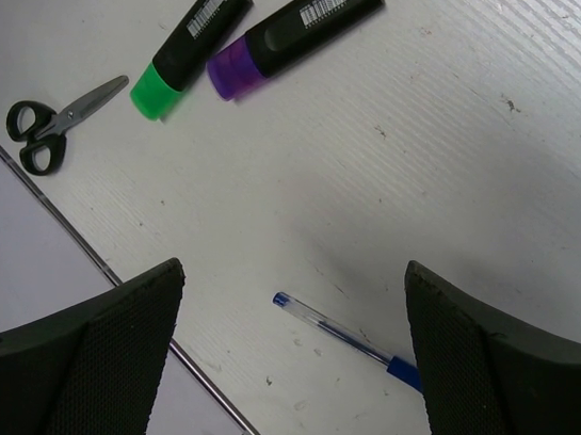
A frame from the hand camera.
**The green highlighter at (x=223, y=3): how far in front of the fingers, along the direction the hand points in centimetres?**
15.8 cm

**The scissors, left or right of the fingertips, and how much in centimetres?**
22.3 cm to the left

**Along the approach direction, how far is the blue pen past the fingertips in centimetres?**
0.8 cm

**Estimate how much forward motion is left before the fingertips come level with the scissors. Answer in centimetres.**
19.8 cm

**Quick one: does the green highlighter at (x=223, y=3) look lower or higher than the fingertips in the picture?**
higher

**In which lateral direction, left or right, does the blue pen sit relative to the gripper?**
right

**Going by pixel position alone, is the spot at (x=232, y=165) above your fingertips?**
yes

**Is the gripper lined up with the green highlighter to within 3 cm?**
no

